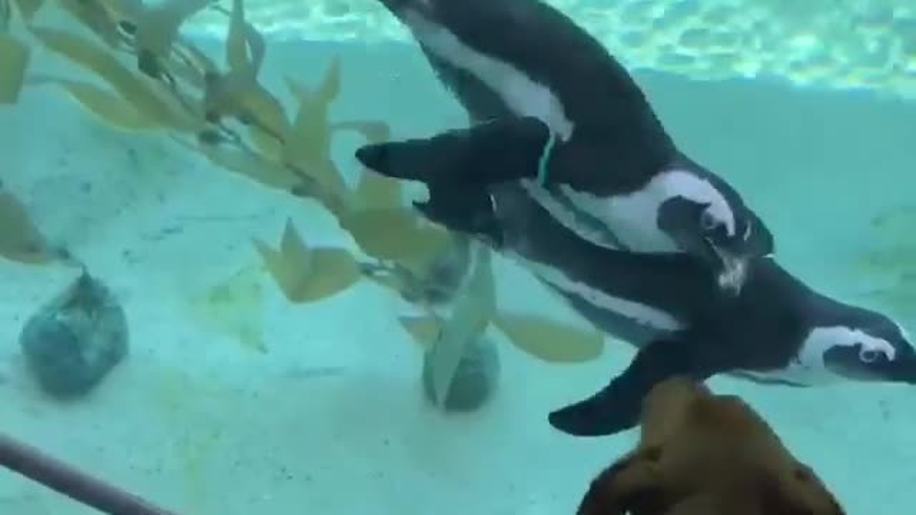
> Give me the depth of the gray rock at [75, 339]. Answer in a sentence.
It's 2.15 m away.
> How long is the yellow seaweed leaf at [119, 79]? Tell me briefly.
0.19 m end to end.
> How wide do my fingers need to spread to hold the gray rock at [75, 339]? Tell me briefly.
Looks like 0.11 m.
